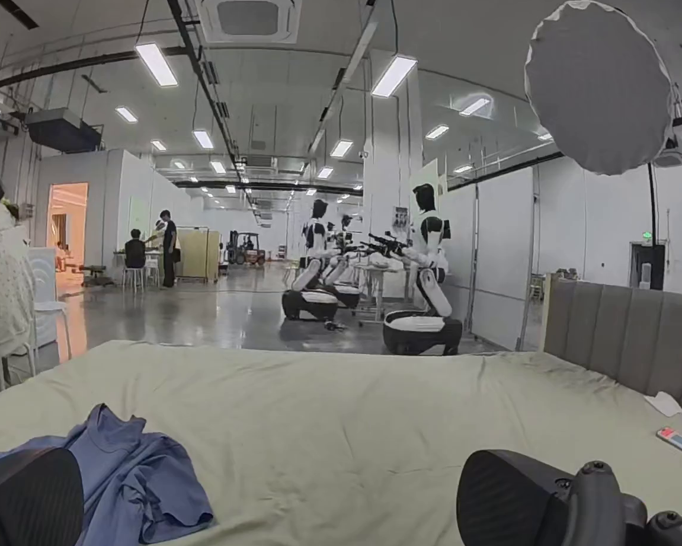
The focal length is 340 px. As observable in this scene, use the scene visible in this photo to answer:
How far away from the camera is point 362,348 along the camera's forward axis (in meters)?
3.174

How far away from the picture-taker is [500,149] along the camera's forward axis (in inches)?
367.04

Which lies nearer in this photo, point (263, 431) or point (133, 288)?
point (263, 431)

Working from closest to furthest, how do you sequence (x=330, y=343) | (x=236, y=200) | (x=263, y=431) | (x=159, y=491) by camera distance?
(x=159, y=491) → (x=263, y=431) → (x=330, y=343) → (x=236, y=200)

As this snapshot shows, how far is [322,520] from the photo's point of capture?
0.389 meters

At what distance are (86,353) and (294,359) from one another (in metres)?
0.762

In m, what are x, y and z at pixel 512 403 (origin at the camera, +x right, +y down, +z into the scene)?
(0.514, 0.362, 0.865)

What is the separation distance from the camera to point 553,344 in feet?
4.601

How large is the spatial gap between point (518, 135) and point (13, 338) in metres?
10.813

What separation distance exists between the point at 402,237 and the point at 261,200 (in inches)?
151.79

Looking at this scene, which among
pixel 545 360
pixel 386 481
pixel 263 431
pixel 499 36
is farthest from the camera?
pixel 499 36

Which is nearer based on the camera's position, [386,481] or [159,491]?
[159,491]

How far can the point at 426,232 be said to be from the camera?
2915 millimetres

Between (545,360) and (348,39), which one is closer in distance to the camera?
(545,360)

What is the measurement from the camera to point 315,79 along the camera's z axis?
718.4 cm

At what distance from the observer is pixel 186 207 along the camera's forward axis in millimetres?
7762

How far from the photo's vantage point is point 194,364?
3.245 ft

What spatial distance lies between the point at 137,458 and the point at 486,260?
377.8 cm

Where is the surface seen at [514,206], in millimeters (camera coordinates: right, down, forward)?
(1752, -664, 3095)

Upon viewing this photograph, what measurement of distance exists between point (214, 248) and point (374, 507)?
786.9 cm

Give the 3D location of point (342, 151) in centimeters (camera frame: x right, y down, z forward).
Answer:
(10.6, -300.9, 807.2)

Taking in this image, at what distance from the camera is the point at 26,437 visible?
0.384 metres

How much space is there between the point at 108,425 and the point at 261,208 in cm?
826.9
